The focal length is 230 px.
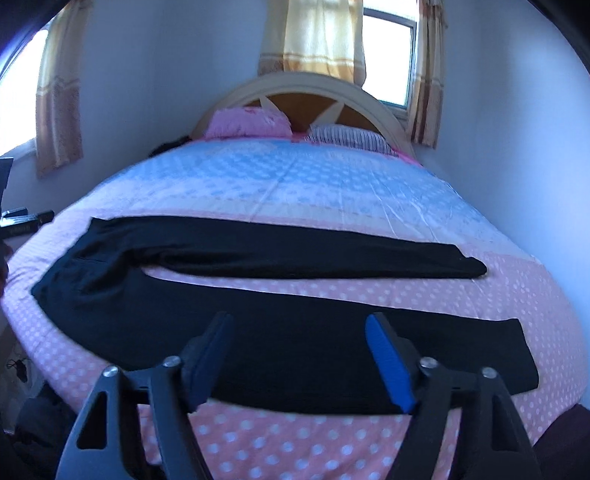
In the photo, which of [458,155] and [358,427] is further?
[458,155]

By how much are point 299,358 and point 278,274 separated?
125 millimetres

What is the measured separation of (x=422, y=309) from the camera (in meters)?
0.252

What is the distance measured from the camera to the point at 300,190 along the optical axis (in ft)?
1.940

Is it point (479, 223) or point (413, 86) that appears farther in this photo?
point (413, 86)

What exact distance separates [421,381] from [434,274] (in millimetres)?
308

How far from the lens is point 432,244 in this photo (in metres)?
0.405

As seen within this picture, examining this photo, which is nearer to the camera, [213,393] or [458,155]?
[213,393]

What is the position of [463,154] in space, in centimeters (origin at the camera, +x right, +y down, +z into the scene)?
(151.3, -80.7, 155.6)

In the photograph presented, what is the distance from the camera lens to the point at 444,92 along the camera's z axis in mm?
1326

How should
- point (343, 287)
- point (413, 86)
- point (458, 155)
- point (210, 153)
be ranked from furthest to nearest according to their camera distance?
point (458, 155)
point (413, 86)
point (210, 153)
point (343, 287)

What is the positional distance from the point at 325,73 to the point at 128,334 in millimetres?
1950

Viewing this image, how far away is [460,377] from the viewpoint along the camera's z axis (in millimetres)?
57

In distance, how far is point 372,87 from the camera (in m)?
1.538

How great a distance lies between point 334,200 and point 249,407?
1.552ft

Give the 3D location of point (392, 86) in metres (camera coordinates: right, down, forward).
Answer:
(0.818, -1.332, 1.507)

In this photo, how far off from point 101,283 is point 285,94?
1.773 metres

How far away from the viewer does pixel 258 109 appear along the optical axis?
1.375 m

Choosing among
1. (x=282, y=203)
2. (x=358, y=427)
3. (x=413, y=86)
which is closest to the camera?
(x=358, y=427)

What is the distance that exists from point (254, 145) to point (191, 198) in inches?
28.51

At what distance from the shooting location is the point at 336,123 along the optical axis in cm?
161.1

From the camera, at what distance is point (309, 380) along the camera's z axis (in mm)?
176

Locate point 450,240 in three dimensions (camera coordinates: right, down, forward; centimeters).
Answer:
(35.0, -0.3, 43.0)
